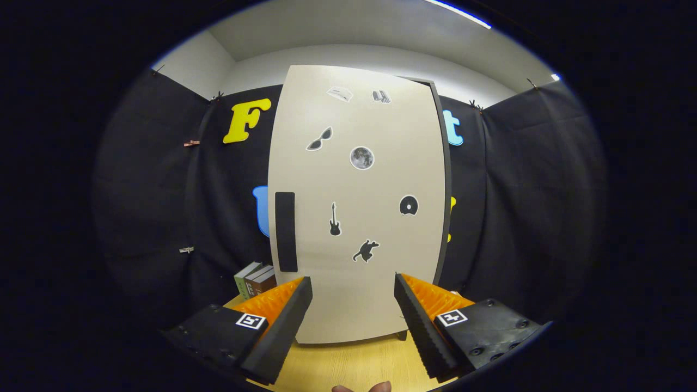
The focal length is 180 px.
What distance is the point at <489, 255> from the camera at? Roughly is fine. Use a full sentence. The point at <489, 255> is at a depth of 100 cm.
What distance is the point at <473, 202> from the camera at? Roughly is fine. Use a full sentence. The point at <473, 202> is at a depth of 110 cm.
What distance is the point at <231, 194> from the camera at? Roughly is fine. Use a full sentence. The point at <231, 194> is at a depth of 70 cm.
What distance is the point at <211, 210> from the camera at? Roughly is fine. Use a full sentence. The point at <211, 210> is at a depth of 68 cm.
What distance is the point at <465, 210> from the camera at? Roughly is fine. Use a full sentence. The point at <465, 210> is at a depth of 111 cm.
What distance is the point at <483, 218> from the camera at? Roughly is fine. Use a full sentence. The point at <483, 218> is at a depth of 111 cm.
